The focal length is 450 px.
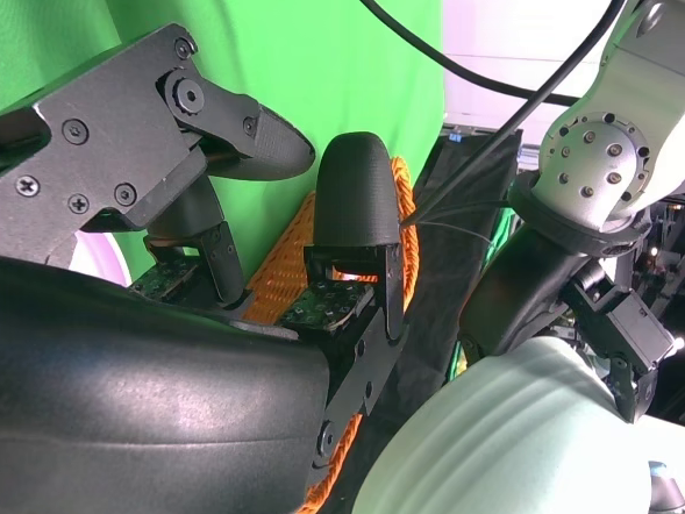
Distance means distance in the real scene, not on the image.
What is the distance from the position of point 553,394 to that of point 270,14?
0.315 metres

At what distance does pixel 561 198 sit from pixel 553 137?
0.032 m

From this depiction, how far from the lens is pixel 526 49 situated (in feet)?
8.083

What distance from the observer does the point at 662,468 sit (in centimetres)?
146.8

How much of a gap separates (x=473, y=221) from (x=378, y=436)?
1.849 ft

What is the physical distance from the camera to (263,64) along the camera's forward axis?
33.4 centimetres

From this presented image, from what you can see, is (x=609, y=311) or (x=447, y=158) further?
(x=447, y=158)

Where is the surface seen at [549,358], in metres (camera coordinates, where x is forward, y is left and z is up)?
(0.261, -0.119, -0.059)

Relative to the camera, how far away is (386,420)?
2.940ft

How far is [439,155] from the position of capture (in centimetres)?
126.2

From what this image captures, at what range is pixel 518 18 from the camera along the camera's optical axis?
2.383m

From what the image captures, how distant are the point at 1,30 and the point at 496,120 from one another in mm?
3014

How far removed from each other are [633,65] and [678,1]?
2.8 centimetres

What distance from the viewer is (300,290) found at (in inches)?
13.25

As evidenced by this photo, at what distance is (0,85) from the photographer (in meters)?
0.183

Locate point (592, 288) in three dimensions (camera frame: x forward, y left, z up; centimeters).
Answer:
(25.8, -14.2, -1.8)

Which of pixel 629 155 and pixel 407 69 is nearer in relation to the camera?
pixel 629 155

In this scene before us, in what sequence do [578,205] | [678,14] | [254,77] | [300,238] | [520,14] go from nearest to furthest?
[678,14] < [578,205] < [254,77] < [300,238] < [520,14]

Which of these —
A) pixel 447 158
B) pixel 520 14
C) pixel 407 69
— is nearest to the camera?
pixel 407 69

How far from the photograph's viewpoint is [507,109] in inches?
108.62

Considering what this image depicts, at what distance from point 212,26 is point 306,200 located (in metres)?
0.180

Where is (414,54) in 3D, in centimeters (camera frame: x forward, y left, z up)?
(61.6, -9.9, 27.9)

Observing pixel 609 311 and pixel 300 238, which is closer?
pixel 609 311
